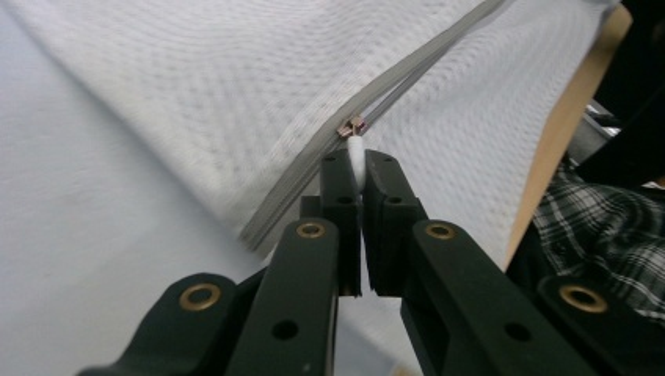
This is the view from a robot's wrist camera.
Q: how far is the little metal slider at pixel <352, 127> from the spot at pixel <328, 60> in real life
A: approximately 42 millimeters
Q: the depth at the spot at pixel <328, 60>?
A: approximately 156 millimeters
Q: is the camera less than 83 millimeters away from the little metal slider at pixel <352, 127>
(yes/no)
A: no
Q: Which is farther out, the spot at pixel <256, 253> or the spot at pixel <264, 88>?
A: the spot at pixel <264, 88>
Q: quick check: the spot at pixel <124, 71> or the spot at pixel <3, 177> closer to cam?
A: the spot at pixel <3, 177>
